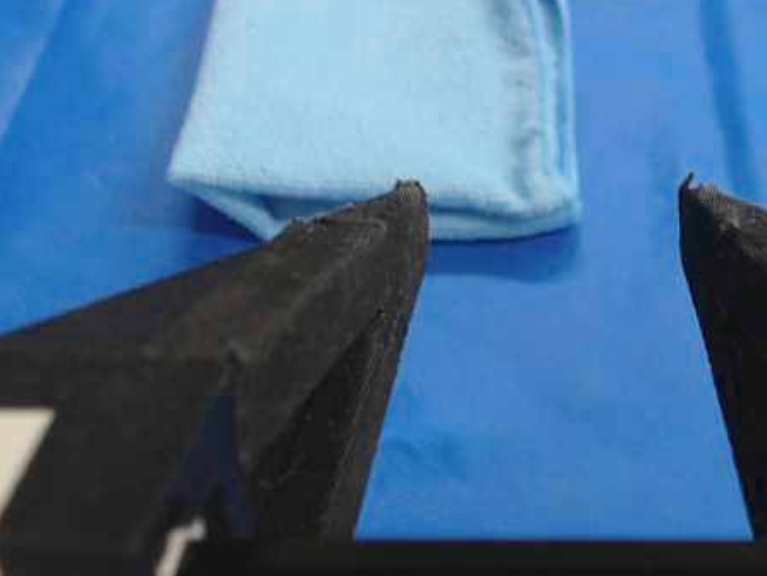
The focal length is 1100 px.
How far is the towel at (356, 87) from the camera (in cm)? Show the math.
Real size: about 14.7 cm
Opposite edges: (192, 96), (572, 77)
Apparent size = sqrt((572 - 192)^2 + (96 - 77)^2) = 380 px
Distance = focal length * real size / apparent size = 1100 * 14.7 / 380 = 42.6 cm
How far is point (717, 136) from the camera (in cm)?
43.3
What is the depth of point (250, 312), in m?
0.105
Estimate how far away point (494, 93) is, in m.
0.425
